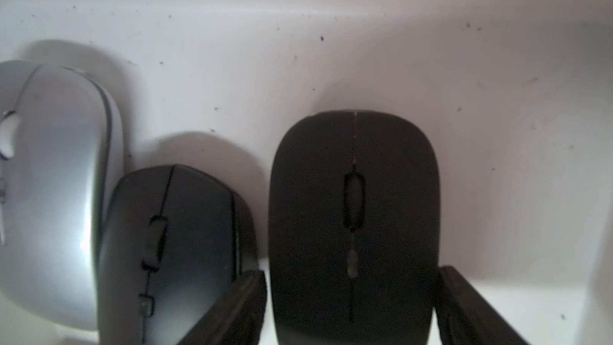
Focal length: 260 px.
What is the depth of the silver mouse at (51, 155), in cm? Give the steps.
Actual span ≈ 9.6 cm
Endpoints: (51, 65), (51, 321)
Span in pixels = 321 − 65 = 256 px
Distance = focal length × actual span ÷ span in pixels = 260 × 9.6 ÷ 256 = 9.8 cm
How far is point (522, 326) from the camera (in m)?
0.11
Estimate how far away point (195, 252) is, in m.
0.09
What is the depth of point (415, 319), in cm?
8.2
